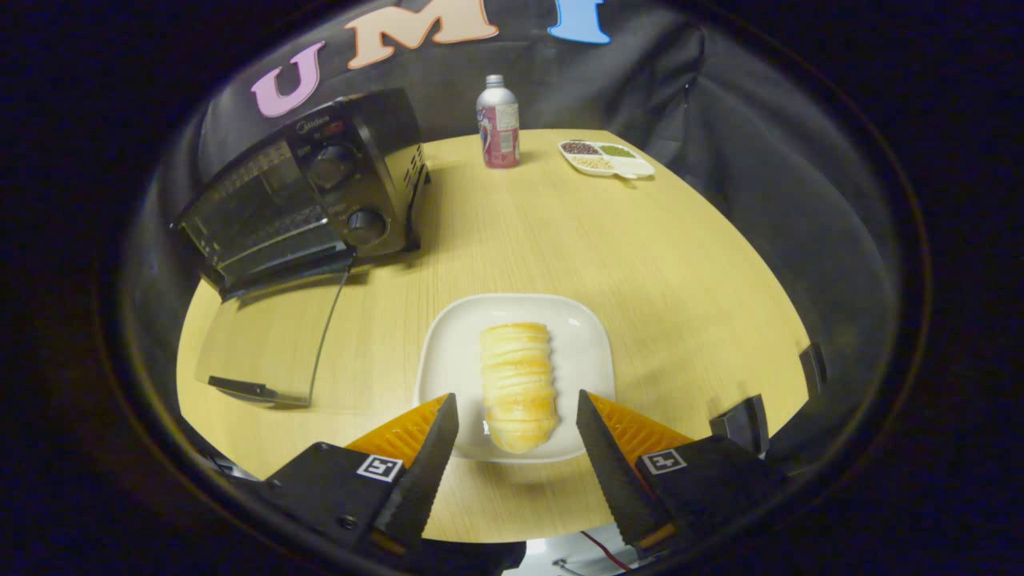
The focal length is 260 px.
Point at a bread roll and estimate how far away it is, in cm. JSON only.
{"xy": [519, 384], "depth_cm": 16.4}
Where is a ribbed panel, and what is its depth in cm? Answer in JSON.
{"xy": [401, 433], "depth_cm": 9.3}
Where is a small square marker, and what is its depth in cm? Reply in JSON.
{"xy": [379, 466], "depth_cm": 5.9}
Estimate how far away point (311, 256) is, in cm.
22.5
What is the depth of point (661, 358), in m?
0.193
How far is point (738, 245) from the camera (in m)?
0.275
